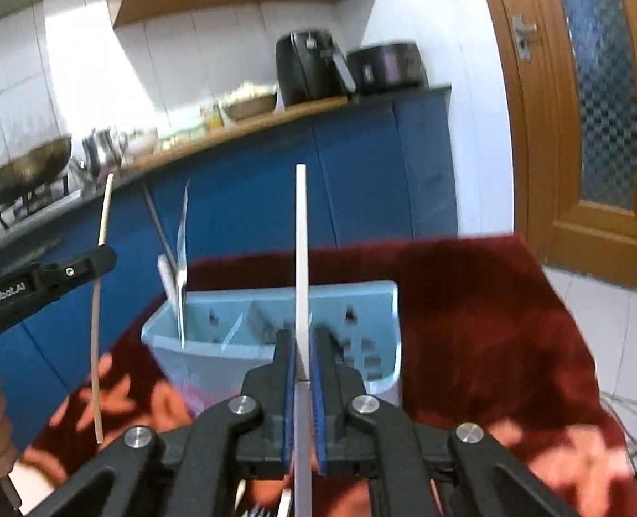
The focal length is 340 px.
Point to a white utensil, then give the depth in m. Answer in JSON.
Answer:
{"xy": [165, 276], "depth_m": 0.272}

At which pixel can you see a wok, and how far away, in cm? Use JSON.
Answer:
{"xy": [26, 170], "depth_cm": 54.1}

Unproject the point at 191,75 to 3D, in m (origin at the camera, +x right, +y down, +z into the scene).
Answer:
(-0.461, -0.680, 1.063)

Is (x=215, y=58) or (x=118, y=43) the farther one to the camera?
(x=215, y=58)

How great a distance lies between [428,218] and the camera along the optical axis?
4.406ft

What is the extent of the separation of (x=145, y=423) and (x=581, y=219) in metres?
1.482

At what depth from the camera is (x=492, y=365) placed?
0.856ft

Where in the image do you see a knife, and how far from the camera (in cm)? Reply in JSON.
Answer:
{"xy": [182, 245], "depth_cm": 29.1}

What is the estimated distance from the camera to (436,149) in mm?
1287

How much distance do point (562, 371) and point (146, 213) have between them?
0.734 m

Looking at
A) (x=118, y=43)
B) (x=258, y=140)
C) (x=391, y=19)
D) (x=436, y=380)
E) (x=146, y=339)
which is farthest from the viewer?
(x=391, y=19)

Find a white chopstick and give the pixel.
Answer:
(300, 245)

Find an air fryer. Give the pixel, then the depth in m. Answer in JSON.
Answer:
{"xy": [306, 62], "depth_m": 1.023}

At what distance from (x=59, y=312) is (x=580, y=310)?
1581mm

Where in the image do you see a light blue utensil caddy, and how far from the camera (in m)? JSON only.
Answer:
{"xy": [380, 311], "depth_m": 0.233}

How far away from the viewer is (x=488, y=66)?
3.468 feet

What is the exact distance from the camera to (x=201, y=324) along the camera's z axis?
0.938 ft

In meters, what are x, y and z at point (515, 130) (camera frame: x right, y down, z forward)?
(0.785, -0.499, 1.110)

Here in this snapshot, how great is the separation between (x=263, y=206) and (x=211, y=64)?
0.719 meters

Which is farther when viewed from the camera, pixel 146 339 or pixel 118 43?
pixel 118 43

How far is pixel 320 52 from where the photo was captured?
40.18 inches

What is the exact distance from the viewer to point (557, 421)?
197 millimetres

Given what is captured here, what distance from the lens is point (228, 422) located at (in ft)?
0.236
